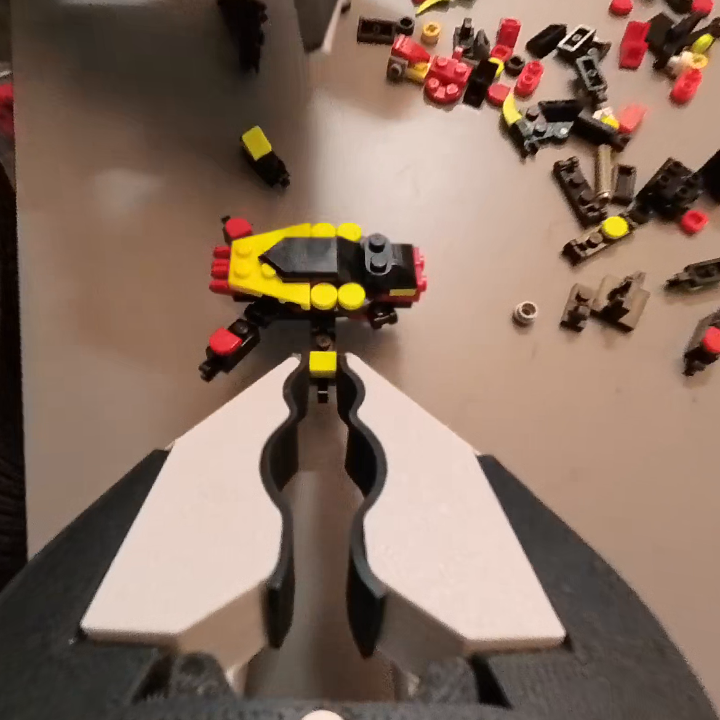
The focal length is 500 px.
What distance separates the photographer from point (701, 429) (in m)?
0.174

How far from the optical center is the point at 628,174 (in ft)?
0.678

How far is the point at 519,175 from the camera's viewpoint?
8.14 inches

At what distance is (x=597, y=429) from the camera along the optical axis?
0.172 metres

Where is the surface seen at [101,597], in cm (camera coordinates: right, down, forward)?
(-3.6, 3.3, 6.3)

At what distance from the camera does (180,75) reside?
0.706 ft

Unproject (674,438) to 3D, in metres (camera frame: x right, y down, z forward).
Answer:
(0.104, 0.028, 0.172)

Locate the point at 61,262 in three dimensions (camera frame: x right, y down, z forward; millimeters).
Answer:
(-113, -35, 182)

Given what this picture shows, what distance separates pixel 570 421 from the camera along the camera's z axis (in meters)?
0.172

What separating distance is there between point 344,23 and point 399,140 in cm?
6.6

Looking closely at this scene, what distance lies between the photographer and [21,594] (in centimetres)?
6.2

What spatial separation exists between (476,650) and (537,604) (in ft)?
0.039

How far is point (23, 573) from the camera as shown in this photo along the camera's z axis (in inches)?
2.59

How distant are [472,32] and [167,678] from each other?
25.3cm

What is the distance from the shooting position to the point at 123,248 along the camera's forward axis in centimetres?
18.5
